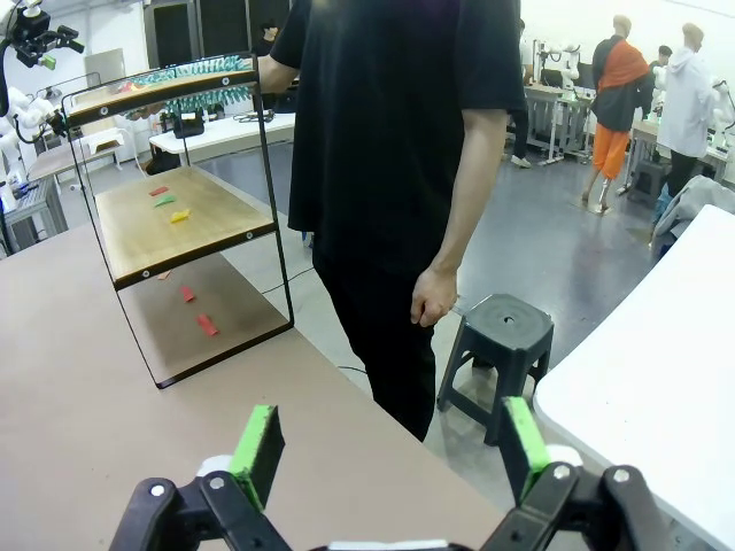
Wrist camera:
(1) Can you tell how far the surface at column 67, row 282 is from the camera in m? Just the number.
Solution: 0.71
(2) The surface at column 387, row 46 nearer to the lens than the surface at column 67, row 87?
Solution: yes
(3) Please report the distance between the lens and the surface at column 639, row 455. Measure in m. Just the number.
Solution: 0.36
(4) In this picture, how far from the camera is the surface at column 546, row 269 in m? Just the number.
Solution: 2.36
